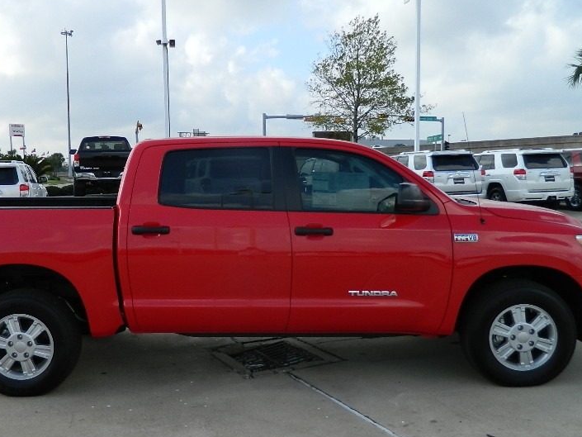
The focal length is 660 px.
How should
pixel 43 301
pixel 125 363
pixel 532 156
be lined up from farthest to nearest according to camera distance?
pixel 532 156, pixel 125 363, pixel 43 301

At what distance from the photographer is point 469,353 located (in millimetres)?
4880

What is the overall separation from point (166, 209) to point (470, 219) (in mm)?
2151

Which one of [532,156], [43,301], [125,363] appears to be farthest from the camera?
[532,156]

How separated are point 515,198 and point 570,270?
15.1 m

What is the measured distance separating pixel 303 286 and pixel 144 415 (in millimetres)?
1372

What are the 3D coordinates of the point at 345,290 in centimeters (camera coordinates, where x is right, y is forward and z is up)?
(38, 468, -50)

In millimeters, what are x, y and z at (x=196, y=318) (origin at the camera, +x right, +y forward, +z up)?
(-665, 4627, -700)

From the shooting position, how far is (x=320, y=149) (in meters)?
4.82

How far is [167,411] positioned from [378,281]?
5.56 feet

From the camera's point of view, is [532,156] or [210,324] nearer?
[210,324]

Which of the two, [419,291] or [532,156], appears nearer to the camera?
[419,291]

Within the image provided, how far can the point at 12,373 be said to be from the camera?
15.2 ft

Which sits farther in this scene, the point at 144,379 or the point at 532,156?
the point at 532,156

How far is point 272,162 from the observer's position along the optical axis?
4.77 m

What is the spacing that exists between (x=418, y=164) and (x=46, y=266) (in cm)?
1596

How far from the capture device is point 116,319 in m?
4.61

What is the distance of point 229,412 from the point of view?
440 cm

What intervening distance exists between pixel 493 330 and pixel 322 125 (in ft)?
94.8

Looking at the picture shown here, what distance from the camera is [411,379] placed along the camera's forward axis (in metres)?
5.12

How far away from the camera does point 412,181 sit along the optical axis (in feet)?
15.8

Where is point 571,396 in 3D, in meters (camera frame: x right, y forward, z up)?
(1.95, 4.78, -1.24)

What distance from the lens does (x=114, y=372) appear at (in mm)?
5210
